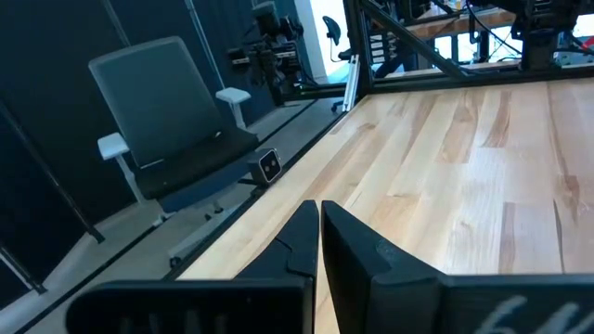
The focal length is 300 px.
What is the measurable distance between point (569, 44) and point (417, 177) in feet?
1.477

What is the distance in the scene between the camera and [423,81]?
696 mm

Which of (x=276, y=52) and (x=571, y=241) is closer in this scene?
(x=571, y=241)

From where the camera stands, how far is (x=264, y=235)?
393 mm

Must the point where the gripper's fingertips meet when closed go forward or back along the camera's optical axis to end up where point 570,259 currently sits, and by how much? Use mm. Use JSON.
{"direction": "forward", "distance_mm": 138}

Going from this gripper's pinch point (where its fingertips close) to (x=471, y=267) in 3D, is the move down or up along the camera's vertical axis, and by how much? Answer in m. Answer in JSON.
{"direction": "down", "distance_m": 0.074}

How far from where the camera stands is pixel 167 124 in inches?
47.22

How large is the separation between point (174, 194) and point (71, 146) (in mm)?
1080

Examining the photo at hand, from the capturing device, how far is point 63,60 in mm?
1636

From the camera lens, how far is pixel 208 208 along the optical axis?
1.775 meters

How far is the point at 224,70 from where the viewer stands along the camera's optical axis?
2.428m

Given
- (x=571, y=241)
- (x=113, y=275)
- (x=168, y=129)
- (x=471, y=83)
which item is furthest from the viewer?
(x=113, y=275)

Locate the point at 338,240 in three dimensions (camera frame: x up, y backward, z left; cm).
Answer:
(-2.0, -7.8, -1.1)

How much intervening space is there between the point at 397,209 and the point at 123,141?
1.138 meters

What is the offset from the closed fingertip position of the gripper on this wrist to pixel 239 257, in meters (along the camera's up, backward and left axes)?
(-0.095, -0.259, 0.078)

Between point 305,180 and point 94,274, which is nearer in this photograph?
point 305,180

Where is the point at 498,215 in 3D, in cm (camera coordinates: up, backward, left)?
(-5.3, -30.8, -20.9)

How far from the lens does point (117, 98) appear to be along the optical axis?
1094 millimetres

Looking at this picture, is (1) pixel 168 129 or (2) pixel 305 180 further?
(1) pixel 168 129

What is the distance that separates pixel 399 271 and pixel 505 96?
0.619 m

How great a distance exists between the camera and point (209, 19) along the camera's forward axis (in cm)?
228.8

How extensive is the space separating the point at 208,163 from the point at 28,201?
3.841 feet

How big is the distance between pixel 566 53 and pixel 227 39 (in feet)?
7.496

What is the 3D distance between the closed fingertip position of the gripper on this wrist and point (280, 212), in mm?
323

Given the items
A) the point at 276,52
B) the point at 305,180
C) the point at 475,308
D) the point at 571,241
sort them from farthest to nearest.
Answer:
the point at 276,52
the point at 305,180
the point at 571,241
the point at 475,308

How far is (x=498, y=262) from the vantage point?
26.4 centimetres

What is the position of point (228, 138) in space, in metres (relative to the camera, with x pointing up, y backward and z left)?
(0.108, -1.278, 0.282)
